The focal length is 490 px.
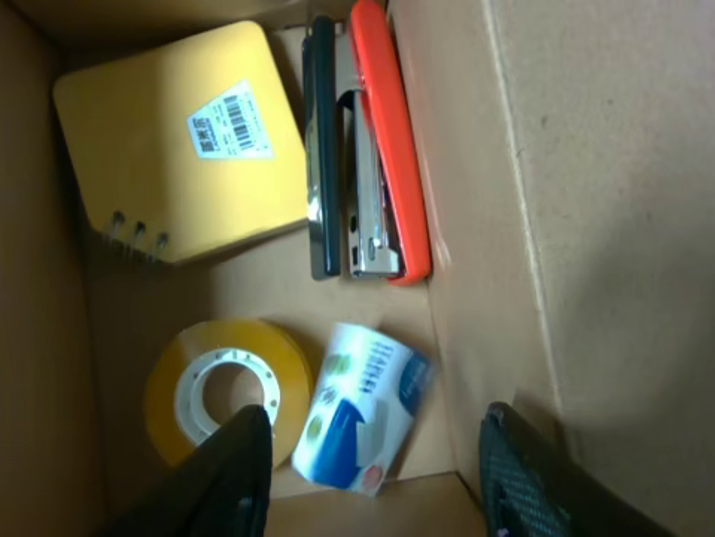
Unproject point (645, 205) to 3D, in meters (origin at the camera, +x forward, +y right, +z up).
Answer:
(0.095, 0.058, 0.013)

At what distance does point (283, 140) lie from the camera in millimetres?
177

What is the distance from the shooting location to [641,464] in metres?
0.090

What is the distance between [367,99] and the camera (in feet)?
0.562

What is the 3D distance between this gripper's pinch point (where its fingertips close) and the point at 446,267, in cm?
7.4

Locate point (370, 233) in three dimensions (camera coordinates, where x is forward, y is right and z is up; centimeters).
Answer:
(16.7, 0.4, 1.2)

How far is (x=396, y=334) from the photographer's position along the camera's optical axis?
18.4 cm

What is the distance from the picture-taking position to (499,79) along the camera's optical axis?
0.096m

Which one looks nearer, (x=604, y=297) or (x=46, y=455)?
(x=604, y=297)

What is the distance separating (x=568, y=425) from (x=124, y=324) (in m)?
0.157

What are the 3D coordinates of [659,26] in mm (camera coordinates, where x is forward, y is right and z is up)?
(100, 65, 52)

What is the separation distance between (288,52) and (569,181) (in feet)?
0.448

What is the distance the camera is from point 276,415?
6.40 inches

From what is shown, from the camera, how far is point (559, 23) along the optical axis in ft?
0.320

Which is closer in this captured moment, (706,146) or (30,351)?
(706,146)

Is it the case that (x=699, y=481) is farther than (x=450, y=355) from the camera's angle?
No

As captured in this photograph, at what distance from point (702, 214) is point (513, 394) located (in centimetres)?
5.5

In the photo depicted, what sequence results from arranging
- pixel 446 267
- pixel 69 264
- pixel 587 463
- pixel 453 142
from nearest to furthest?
pixel 587 463 < pixel 453 142 < pixel 446 267 < pixel 69 264

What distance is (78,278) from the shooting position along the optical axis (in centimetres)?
18.1

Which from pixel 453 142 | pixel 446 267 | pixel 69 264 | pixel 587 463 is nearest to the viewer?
pixel 587 463

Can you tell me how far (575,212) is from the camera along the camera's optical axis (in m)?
0.094

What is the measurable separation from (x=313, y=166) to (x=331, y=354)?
0.066 metres

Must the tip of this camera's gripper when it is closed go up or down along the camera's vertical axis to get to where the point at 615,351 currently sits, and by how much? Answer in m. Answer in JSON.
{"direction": "up", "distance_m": 0.018}

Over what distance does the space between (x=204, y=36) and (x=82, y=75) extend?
46 millimetres

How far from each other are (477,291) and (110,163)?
0.445 ft

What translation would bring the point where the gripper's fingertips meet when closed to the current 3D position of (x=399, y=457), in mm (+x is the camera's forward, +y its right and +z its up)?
(86, 14, -36)

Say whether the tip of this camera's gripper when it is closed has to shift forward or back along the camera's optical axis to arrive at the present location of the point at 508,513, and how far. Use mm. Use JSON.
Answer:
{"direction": "back", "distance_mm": 19}
